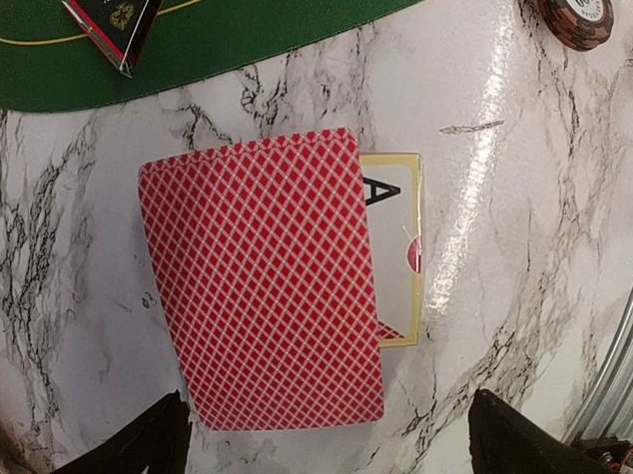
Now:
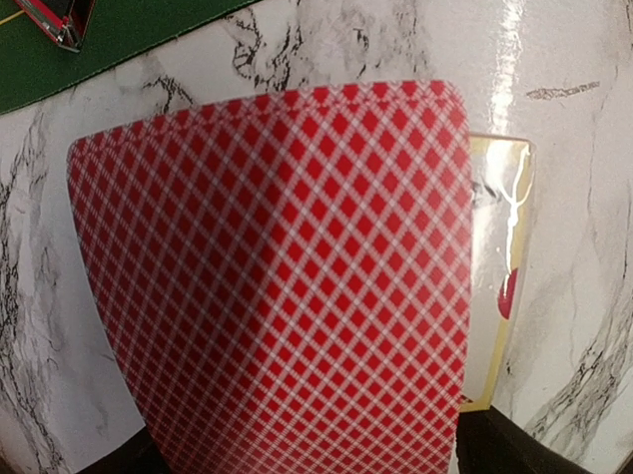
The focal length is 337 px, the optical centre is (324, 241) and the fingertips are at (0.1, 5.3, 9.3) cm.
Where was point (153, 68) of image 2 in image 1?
[186, 98]
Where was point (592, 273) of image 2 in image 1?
[496, 264]
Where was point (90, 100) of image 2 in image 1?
[137, 113]
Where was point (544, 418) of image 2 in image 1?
[466, 386]
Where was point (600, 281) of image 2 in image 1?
[505, 272]
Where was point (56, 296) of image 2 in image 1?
[87, 256]
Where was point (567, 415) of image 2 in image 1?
[488, 387]
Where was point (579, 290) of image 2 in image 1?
[485, 277]
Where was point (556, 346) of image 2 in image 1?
[469, 321]
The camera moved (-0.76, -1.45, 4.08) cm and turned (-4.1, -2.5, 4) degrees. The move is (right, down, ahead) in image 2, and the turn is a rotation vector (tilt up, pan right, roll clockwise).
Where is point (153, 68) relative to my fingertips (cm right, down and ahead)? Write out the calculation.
In image 1: (186, 98)
Lens distortion: too large to triangulate
Depth by eye: about 7.3 cm
Right of the camera: about -4.5 cm
Down from the camera: about -4.6 cm
Offset = (right, down, depth) - fingertips = (-4.5, -4.6, 7.3) - (0.1, 5.3, 9.3) = (-4.6, -9.9, -2.0) cm
Is that point where the fingertips would close? no
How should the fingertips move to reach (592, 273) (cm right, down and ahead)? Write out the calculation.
In image 1: (496, 264)
Lens distortion: too large to triangulate
Depth by eye: about 8.2 cm
Right of the camera: about 8.4 cm
Down from the camera: about 1.0 cm
Offset = (right, down, depth) - fingertips = (8.4, 1.0, 8.2) - (0.1, 5.3, 9.3) = (8.3, -4.3, -1.1) cm
Is that point where the fingertips would close? no
